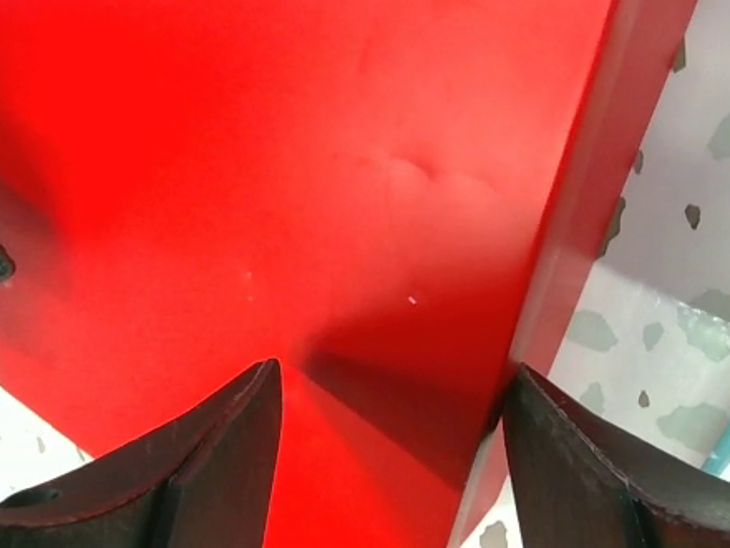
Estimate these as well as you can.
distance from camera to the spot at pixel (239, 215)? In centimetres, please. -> 15.1 centimetres
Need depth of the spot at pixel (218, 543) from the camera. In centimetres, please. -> 9.6 centimetres
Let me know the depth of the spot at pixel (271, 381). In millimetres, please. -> 137 millimetres
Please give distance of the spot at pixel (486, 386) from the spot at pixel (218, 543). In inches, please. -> 2.3 inches
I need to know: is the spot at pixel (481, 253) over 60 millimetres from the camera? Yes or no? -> yes
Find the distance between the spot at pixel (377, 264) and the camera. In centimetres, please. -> 13.2 centimetres
